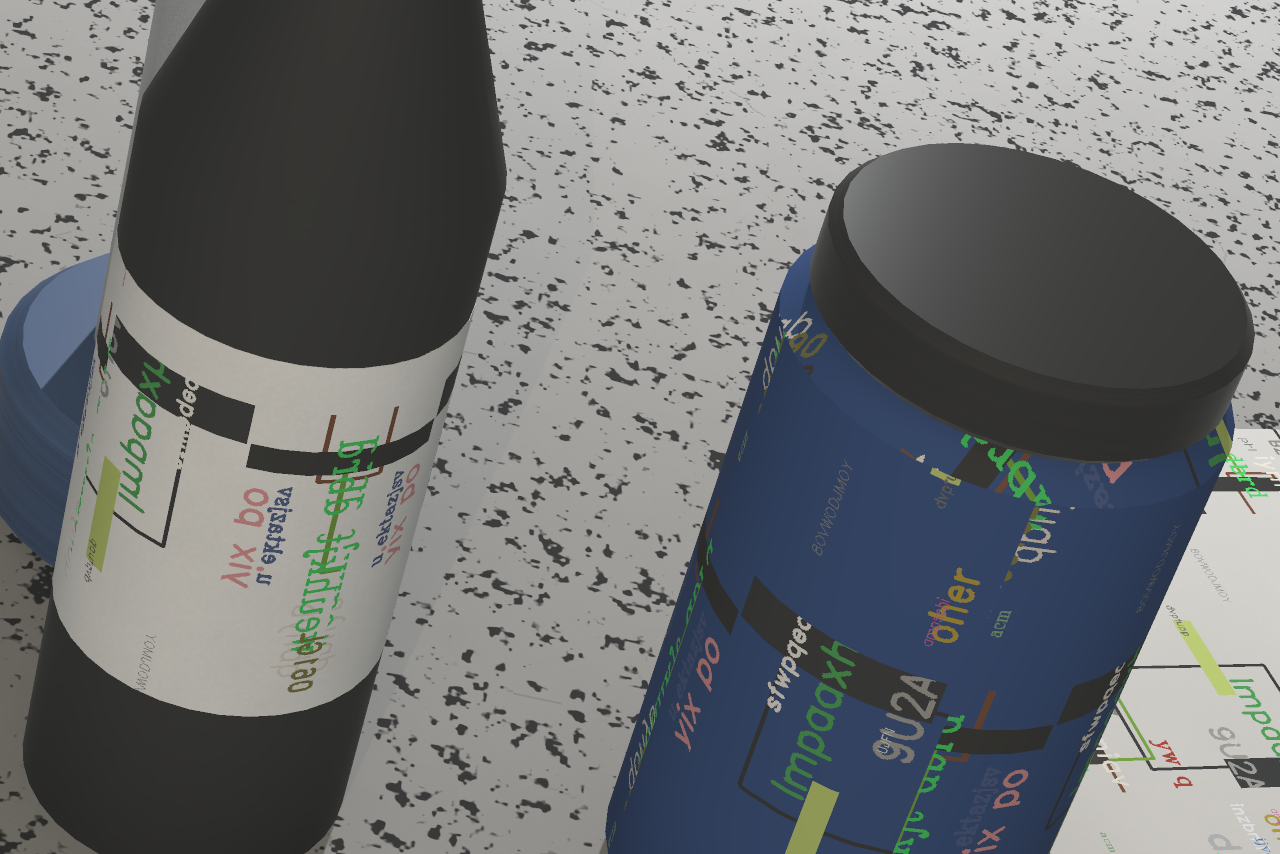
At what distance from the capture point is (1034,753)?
0.54 meters

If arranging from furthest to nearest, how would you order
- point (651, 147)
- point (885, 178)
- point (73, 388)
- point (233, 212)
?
point (651, 147) → point (73, 388) → point (885, 178) → point (233, 212)

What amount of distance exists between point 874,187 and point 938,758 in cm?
9.6

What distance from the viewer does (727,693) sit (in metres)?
0.54

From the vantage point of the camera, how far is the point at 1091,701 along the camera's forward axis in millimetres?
535

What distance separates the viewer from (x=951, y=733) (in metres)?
0.53

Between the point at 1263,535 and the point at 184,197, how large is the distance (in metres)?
0.30

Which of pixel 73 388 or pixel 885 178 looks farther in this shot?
pixel 73 388

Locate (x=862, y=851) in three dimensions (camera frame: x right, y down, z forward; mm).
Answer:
(38, 73, 542)

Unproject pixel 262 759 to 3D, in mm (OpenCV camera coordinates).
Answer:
(-66, 58, 550)

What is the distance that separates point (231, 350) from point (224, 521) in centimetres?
3.3

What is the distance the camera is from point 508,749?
613 mm

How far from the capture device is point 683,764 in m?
0.56

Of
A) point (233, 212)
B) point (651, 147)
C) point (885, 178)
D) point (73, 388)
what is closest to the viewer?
point (233, 212)

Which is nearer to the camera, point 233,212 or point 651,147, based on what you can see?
point 233,212

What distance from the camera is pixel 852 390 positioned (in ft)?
1.66

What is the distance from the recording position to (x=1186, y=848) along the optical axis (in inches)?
23.83

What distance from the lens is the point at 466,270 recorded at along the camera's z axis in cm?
50.6

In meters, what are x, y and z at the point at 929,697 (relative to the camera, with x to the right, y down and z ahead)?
(0.048, 0.045, 0.522)

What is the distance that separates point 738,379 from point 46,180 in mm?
166

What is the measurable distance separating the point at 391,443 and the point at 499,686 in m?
0.12

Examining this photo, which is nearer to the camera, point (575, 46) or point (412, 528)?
point (412, 528)

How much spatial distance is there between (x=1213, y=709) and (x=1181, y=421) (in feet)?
0.51
